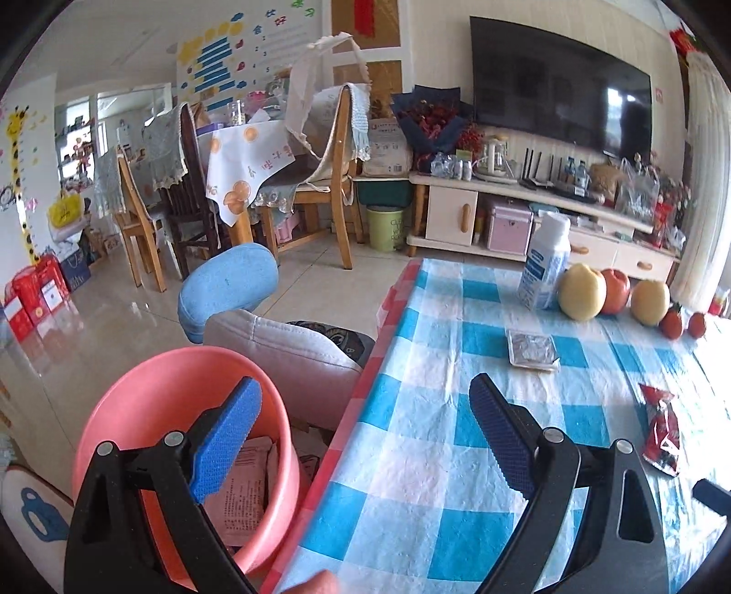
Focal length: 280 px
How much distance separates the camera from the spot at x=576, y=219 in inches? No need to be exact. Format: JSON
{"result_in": 45}
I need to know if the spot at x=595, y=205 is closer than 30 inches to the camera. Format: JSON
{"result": false}
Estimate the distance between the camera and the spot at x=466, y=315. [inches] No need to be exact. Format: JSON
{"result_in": 14}
